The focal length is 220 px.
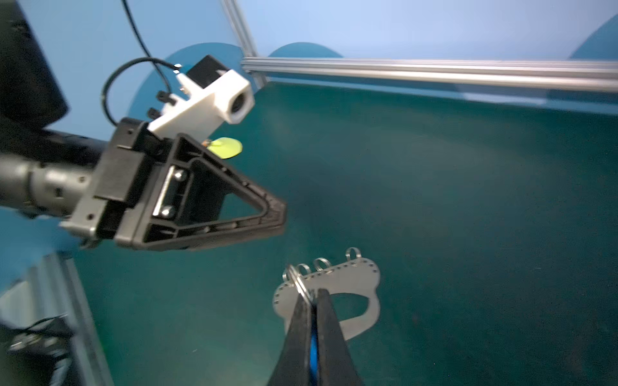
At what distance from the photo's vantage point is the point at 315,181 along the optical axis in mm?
432

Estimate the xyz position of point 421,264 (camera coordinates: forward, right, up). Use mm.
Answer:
(287, 146, -110)

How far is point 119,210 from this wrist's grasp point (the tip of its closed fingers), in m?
0.127

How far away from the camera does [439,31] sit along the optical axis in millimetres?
423

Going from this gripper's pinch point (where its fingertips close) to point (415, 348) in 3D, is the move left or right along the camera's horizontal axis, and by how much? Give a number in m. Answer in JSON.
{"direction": "right", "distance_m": 0.114}

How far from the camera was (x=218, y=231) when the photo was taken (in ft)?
0.463

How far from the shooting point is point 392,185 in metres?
0.377

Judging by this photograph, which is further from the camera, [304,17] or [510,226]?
[304,17]

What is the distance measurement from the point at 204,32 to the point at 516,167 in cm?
80.1

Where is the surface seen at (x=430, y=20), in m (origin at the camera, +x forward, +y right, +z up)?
(0.420, 0.230, 0.281)

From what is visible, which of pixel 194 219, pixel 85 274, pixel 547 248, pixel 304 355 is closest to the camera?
pixel 304 355

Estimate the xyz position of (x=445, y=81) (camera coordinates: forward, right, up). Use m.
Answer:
(0.430, 0.266, 0.175)

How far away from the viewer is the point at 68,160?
0.142m

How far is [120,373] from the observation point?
302mm

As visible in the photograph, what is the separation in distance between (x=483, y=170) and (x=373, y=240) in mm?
210

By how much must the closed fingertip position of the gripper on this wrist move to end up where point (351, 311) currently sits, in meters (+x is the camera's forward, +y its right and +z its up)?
(0.180, 0.052, -0.111)

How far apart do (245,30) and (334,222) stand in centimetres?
66.7

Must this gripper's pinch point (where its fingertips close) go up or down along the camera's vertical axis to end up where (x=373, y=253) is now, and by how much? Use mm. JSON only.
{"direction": "down", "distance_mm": 55}

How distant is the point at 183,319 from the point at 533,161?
1.902 feet

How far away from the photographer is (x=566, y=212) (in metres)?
0.279

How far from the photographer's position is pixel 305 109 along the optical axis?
0.615 meters

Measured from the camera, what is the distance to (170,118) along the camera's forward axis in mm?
159

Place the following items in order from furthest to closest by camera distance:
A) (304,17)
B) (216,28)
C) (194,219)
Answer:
1. (216,28)
2. (304,17)
3. (194,219)

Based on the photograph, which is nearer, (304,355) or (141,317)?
(304,355)

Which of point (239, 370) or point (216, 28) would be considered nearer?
point (239, 370)

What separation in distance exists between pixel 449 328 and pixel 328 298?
0.241m

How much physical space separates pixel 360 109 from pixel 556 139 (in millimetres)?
351
